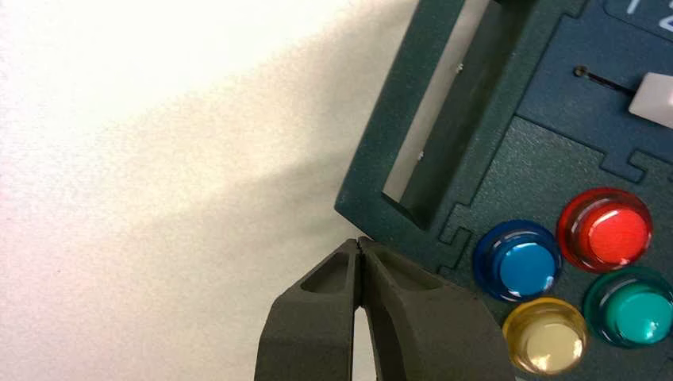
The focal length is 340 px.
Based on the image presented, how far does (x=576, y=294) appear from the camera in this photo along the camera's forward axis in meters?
0.13

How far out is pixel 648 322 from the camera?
0.396 feet

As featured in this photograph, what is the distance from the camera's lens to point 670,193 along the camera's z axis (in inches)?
4.70
